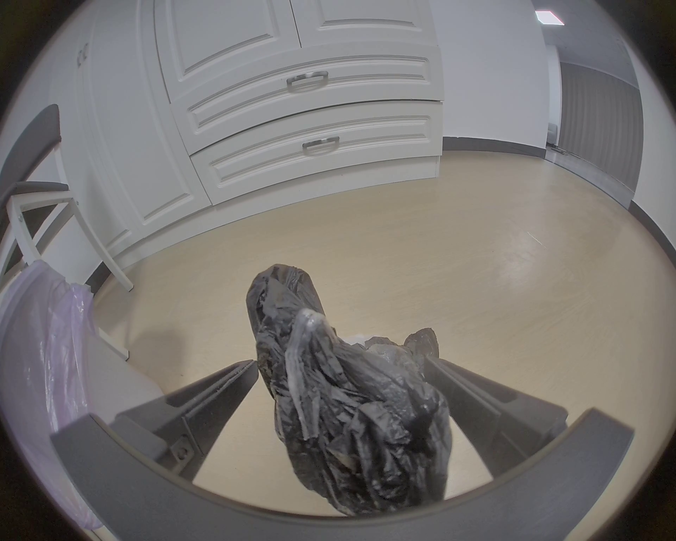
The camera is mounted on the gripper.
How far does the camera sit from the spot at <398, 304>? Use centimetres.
23.5cm
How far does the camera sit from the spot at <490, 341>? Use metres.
0.169m
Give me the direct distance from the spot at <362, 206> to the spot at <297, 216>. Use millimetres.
187mm
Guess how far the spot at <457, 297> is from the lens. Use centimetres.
22.2cm
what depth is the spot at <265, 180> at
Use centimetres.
51.3cm
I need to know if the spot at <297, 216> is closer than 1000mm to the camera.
yes
